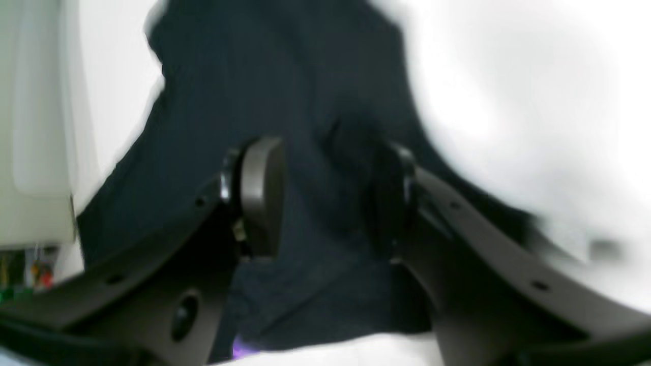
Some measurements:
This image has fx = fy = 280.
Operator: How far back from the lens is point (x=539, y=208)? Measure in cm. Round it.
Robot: Its depth is about 17 cm.
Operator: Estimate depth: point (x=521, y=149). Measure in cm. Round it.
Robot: Close to 17 cm.
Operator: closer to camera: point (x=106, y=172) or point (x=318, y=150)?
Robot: Point (x=318, y=150), it seems.
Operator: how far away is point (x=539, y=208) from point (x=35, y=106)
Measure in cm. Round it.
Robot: roughly 85 cm
